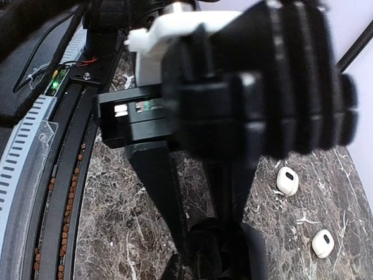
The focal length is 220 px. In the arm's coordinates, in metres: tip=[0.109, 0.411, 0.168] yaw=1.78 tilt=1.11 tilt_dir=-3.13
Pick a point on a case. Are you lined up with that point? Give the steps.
Case: pixel (228, 254)
Going straight down, the gripper lands at: (137, 275)
Gap right in the picture: about 0.028 m
Gap up in the picture: about 0.005 m
Picture right, in the arm's axes = (cos(yaw), sin(yaw)) = (cos(1.78), sin(1.78)) = (-0.208, 0.978)
Picture up, in the arm's axes = (-sin(yaw), cos(yaw)) = (-0.978, -0.208)
Move = gap right * picture right + gap up * picture up = 0.028 * (-0.208, 0.978) + 0.005 * (-0.978, -0.208) = (-0.011, 0.026) m
New position = tip + move = (0.109, 0.411) + (-0.011, 0.026) = (0.098, 0.437) m
Distance to move = sqrt((-0.011)^2 + 0.026^2) = 0.028 m
Lined up (within 0.02 m)? 0.028 >= 0.02, so no
